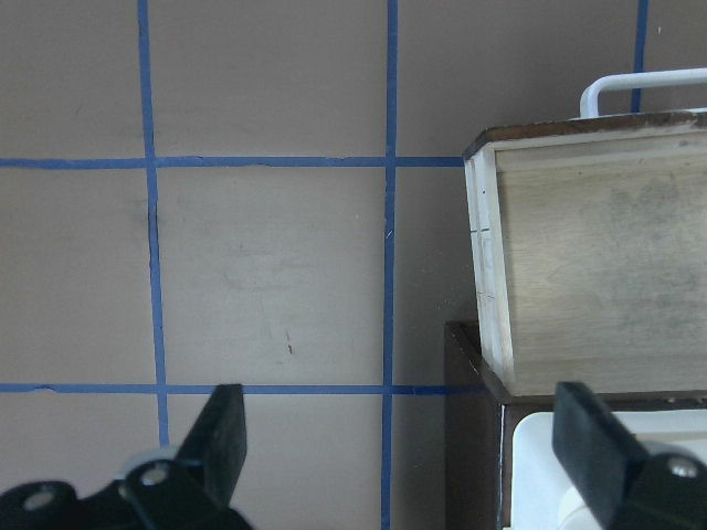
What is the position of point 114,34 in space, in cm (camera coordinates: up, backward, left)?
(22.3, -50.0, 24.1)

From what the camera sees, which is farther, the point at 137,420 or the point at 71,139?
the point at 137,420

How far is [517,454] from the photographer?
319mm

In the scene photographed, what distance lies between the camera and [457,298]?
1.746ft

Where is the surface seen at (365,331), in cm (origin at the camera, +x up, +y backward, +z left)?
(-7.1, -53.7, -0.3)

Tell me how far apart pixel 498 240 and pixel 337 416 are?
28.7cm

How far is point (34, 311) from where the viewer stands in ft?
1.759

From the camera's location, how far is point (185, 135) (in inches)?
20.17

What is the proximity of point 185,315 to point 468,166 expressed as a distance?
32.5 cm

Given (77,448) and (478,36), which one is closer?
(478,36)

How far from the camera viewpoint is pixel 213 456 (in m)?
0.116

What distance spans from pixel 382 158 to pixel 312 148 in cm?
7.1

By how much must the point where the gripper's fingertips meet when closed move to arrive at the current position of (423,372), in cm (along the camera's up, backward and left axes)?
(-7.6, -38.3, -5.3)

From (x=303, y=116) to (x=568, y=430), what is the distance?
43.5cm

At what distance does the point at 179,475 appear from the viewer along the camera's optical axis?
100 millimetres

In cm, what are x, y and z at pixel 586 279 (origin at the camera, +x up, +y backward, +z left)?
(-1.3, -40.6, -17.6)

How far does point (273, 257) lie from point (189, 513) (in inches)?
17.81

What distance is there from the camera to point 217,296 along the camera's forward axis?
1.750ft

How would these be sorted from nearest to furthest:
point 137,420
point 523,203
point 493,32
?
point 523,203 → point 493,32 → point 137,420

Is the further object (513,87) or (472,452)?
(513,87)

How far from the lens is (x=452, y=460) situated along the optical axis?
50.3cm

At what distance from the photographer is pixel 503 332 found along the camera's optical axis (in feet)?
1.203

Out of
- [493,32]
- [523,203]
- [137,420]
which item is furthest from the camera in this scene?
[137,420]

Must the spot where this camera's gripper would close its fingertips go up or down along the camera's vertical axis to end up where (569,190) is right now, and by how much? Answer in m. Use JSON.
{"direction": "up", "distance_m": 0.096}

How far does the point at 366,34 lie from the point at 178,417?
17.23 inches

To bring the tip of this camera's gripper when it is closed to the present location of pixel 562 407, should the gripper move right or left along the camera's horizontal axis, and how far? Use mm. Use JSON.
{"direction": "right", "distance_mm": 41}

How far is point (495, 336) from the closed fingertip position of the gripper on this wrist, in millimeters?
235
